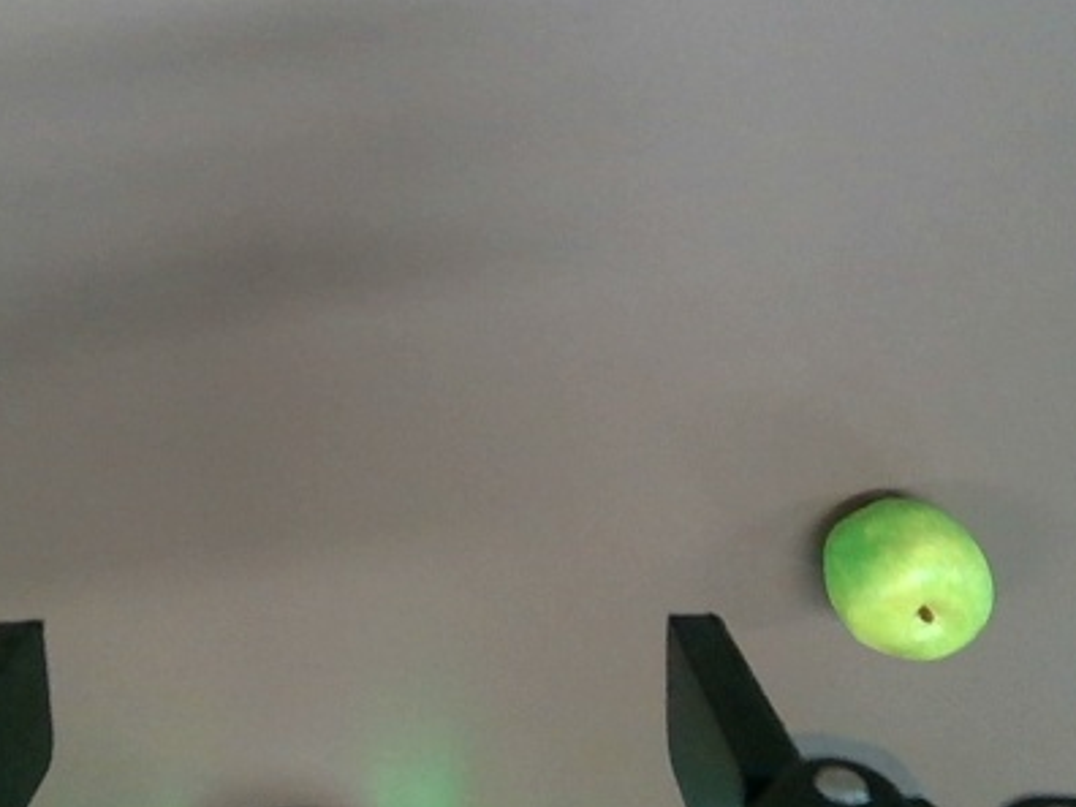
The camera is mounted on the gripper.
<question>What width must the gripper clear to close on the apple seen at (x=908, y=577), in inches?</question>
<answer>3.1</answer>
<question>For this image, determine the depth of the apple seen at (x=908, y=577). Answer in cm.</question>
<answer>53.5</answer>
